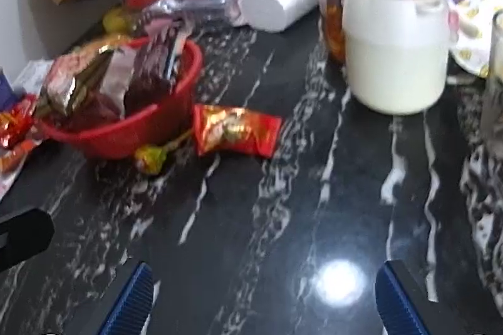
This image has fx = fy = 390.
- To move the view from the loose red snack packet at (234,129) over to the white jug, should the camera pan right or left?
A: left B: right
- B
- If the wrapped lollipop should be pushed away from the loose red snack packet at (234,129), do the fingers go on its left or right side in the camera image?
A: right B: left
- A
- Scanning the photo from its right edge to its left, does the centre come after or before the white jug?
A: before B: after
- B
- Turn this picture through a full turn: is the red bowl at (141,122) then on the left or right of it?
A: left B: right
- A
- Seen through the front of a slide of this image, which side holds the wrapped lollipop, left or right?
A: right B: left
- B
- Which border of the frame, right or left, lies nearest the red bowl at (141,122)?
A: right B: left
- B
